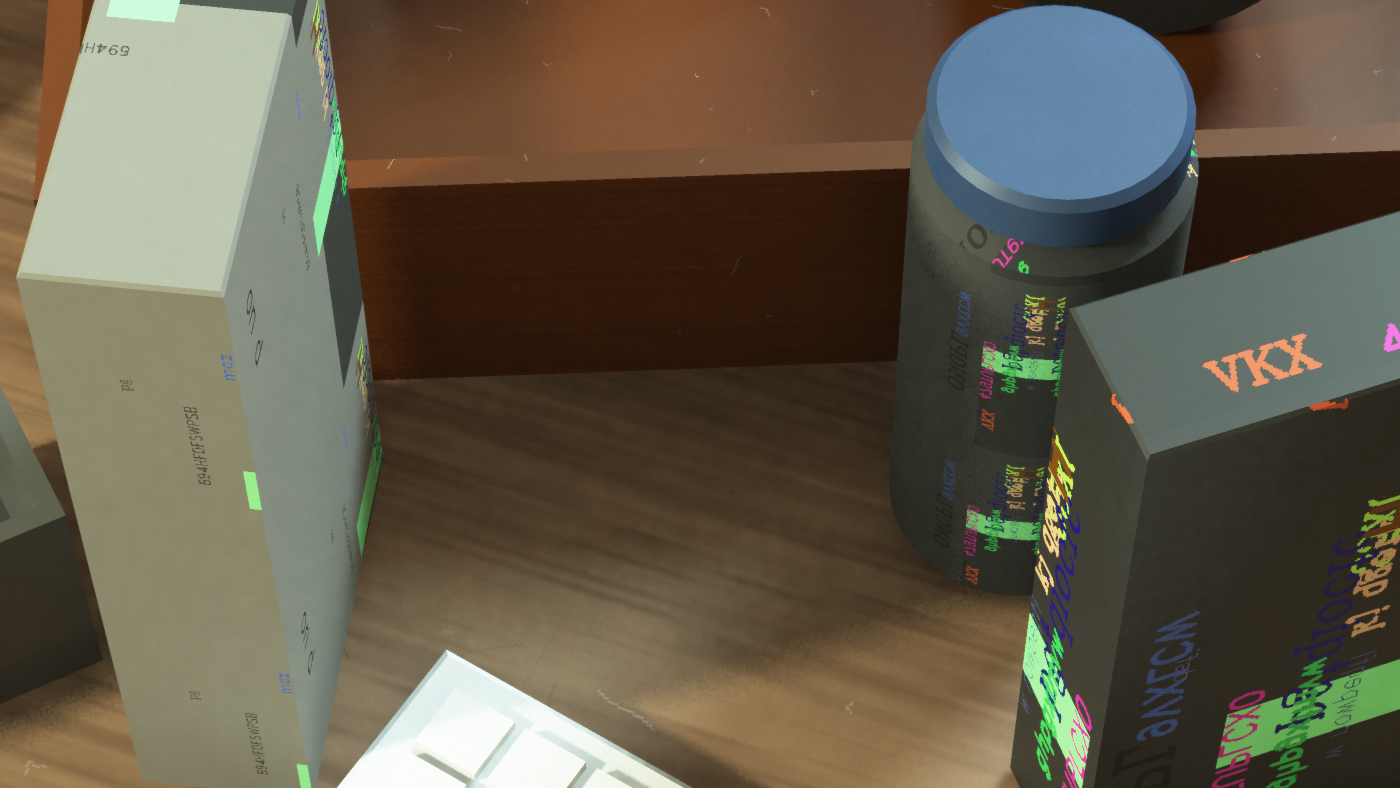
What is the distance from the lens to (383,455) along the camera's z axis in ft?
2.966

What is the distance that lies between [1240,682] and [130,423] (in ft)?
0.759

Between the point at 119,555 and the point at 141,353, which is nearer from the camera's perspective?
the point at 141,353

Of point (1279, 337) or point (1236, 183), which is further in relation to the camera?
point (1236, 183)

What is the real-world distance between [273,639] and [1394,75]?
0.345 metres

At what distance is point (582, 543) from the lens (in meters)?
0.889

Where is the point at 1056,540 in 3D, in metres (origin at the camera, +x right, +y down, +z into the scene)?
(0.072, 0.030, 0.764)

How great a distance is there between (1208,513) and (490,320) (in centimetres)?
23.8

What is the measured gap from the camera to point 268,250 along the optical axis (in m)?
0.734

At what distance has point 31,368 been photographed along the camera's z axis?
3.015 feet

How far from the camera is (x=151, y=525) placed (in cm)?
76.3

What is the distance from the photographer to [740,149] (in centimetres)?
86.1

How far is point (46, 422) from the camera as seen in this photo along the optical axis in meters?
0.910

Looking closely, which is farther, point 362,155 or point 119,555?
point 362,155

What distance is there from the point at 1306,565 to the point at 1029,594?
5.35 inches

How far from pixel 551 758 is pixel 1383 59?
0.977 feet

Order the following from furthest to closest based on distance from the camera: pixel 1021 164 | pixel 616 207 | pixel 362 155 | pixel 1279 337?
pixel 362 155 → pixel 616 207 → pixel 1021 164 → pixel 1279 337

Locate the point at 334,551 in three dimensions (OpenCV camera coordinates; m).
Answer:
(-0.082, 0.035, 0.846)

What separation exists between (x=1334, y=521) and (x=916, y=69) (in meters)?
0.266

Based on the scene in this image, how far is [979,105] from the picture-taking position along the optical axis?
774 millimetres

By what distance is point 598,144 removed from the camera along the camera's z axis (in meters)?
0.955

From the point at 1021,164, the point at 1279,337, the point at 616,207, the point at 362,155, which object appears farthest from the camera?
the point at 362,155

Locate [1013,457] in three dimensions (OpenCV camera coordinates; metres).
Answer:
(0.069, 0.014, 0.828)
